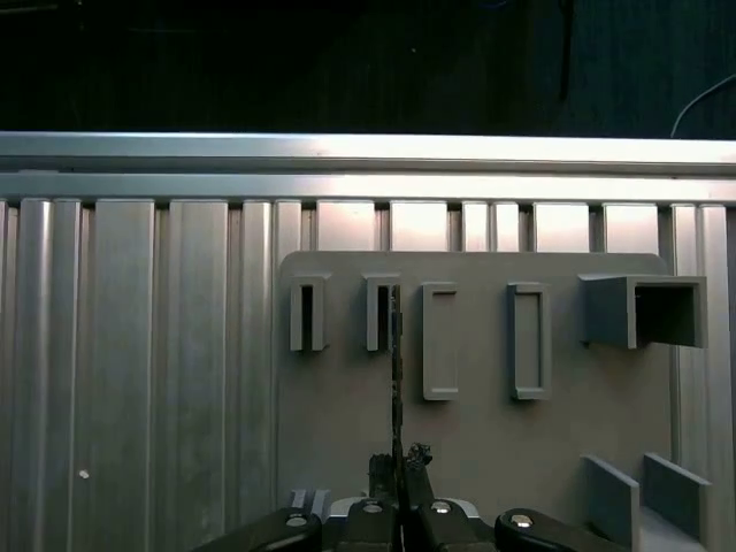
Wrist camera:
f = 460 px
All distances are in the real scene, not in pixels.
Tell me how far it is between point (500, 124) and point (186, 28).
77.4 cm.

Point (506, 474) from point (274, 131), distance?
98.1 cm.

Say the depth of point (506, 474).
23.7 cm.

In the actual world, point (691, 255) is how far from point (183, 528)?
31.3 cm.

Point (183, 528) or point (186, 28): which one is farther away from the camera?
Point (186, 28).

